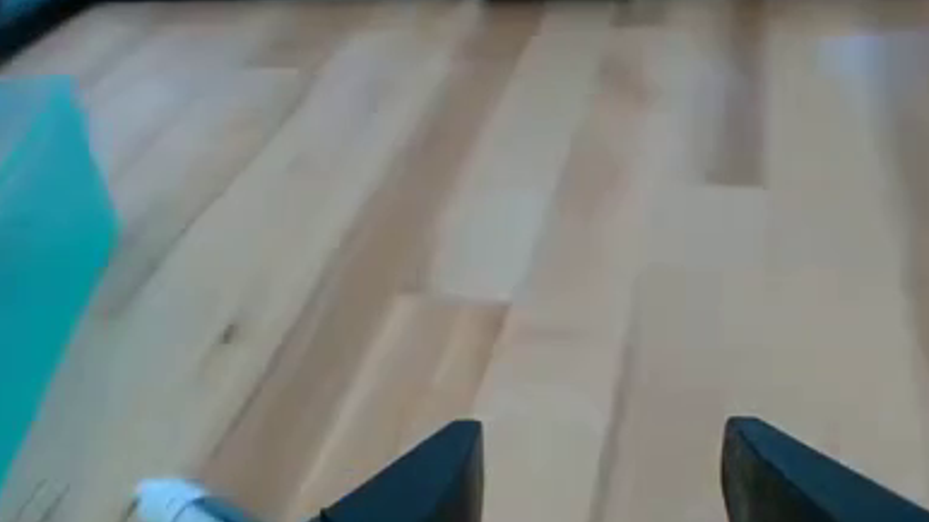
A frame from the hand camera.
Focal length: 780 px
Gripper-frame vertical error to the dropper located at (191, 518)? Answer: Shift 6.5 centimeters down.
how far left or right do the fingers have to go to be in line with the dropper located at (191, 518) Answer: About 10.3 centimeters left, I think.
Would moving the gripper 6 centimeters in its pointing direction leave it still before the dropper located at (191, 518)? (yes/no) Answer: Yes.
